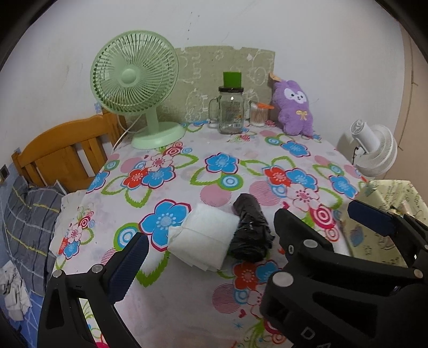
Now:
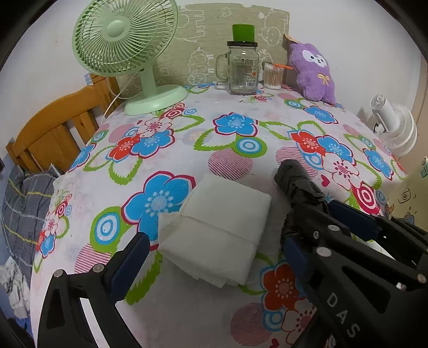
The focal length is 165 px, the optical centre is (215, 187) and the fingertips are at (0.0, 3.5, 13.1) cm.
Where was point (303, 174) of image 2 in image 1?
[253, 204]
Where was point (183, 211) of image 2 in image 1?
[183, 226]
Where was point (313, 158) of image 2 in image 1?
[279, 189]
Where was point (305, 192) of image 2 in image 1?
[251, 216]
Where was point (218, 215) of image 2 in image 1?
[205, 228]
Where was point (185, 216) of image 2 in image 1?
[184, 228]
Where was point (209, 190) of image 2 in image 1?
[200, 214]
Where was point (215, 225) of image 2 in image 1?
[203, 234]
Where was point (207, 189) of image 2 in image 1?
[198, 213]
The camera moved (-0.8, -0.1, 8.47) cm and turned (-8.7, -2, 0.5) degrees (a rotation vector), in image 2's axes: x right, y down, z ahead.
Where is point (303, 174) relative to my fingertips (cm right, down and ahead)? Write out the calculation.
Same point in image 1: (253, 204)
Lens distortion: too large to triangulate
Depth ~ 13.3 cm
Right of the camera ~ 7.8 cm
Down from the camera ~ -1.1 cm
From the fingertips = (right, down, depth) - fingertips = (7.8, -1.1, 13.3) - (0.0, 3.5, 13.1) = (7.8, -4.6, 0.2) cm
Between the fingers? no
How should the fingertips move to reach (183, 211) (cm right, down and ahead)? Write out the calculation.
Same point in image 1: (183, 226)
Lens distortion: too large to triangulate
Depth ~ 12.5 cm
Right of the camera = (x - centre x) * depth / focal length = (183 - 215) * 12.5 / 165 = -2.4 cm
Down from the camera = (y - centre y) * depth / focal length = (211 - 187) * 12.5 / 165 = 1.8 cm
From the fingertips = (right, down, depth) - fingertips = (-2.4, 1.8, 12.5) - (0.0, 3.5, 13.1) = (-2.4, -1.7, -0.6) cm
Between the fingers? maybe
